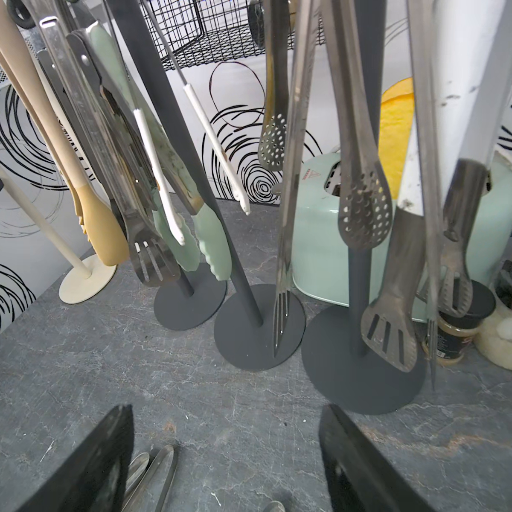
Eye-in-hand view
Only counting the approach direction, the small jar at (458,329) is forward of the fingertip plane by 16 cm.
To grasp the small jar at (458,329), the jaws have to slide right.
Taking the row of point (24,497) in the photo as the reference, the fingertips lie above it.
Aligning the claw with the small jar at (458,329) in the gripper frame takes 22 cm right and 10 cm down.
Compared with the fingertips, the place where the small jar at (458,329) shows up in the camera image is higher.
